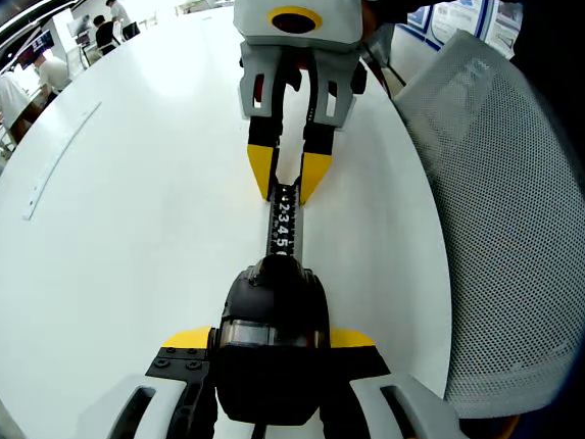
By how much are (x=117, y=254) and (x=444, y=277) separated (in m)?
0.312

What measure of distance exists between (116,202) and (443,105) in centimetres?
41.8

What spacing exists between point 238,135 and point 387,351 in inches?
10.04

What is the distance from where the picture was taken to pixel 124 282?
145 mm

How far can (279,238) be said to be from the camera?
0.525ft

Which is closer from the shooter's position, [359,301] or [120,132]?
[359,301]

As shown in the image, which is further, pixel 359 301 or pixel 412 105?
pixel 412 105

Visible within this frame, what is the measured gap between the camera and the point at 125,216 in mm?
173

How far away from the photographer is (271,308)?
8.3 centimetres

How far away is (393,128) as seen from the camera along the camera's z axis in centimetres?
24.5

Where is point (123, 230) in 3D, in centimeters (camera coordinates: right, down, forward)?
(-16.8, 1.0, 16.6)

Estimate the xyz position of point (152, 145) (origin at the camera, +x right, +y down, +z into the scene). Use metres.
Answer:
(-0.173, -0.094, 0.217)

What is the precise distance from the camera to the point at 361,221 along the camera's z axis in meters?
0.183

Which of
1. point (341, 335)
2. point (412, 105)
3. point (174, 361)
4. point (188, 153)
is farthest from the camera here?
point (412, 105)

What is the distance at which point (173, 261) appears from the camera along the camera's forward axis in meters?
0.158

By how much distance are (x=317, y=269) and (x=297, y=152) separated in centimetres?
11.8

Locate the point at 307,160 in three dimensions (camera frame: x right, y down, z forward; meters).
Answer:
(0.012, -0.045, 0.160)

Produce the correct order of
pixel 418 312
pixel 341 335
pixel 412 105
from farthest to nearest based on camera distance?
pixel 412 105, pixel 418 312, pixel 341 335

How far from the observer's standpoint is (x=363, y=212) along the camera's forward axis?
186mm

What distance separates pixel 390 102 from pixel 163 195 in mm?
334

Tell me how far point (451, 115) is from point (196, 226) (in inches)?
12.53

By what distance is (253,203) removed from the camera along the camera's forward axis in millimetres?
185
